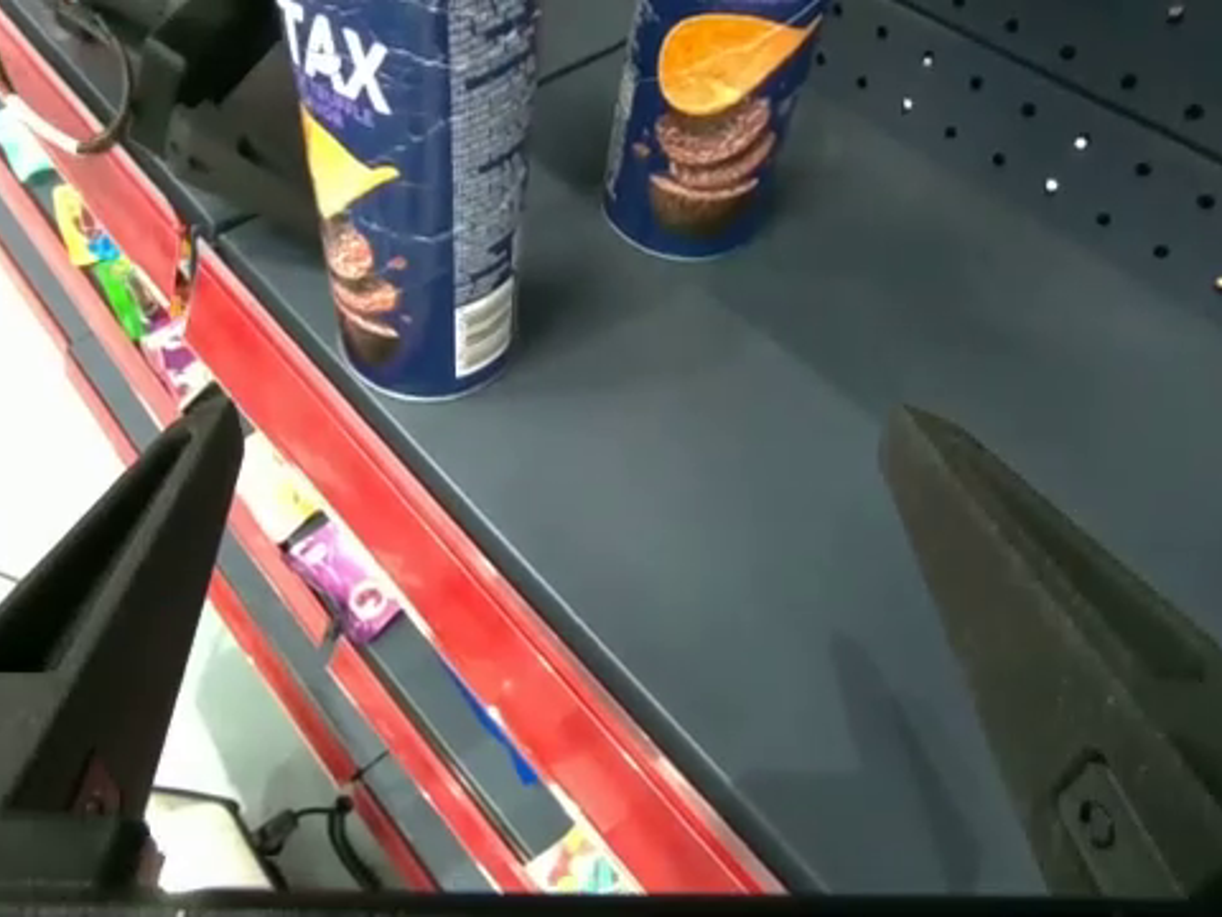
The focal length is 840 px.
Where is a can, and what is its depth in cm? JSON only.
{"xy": [413, 67], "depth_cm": 18.9}
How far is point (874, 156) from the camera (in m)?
0.380
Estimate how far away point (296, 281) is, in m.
0.322
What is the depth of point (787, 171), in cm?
37.1
